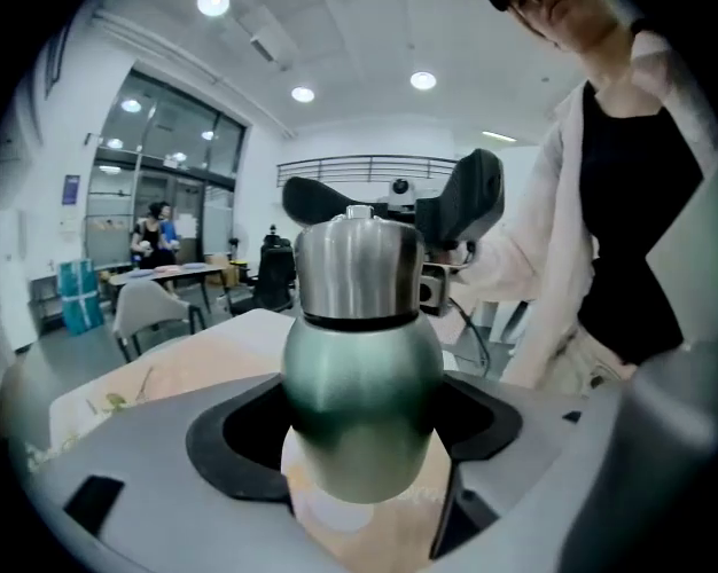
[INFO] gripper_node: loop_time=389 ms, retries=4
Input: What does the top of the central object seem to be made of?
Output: It seems to be made of brushed metal.
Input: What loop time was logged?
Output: The logged loop time was 389 ms.
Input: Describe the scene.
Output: A fisheye view shows a green and silver flask held between dark gripper jaws above a table. A person in a light jacket and black top stands on the right. Behind them is a bright room with chairs, a table, large windows and two more people.
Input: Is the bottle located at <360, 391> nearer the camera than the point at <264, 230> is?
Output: Yes.
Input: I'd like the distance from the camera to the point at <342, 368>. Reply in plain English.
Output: The point at <342, 368> is at a depth of 7.7 centimeters.
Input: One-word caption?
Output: Flask
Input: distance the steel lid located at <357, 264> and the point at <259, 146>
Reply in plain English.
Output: From the steel lid located at <357, 264> to the point at <259, 146> it is 648.5 centimeters.
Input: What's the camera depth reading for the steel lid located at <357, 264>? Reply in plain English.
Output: The steel lid located at <357, 264> lies at roughly 7.8 centimeters from the camera.
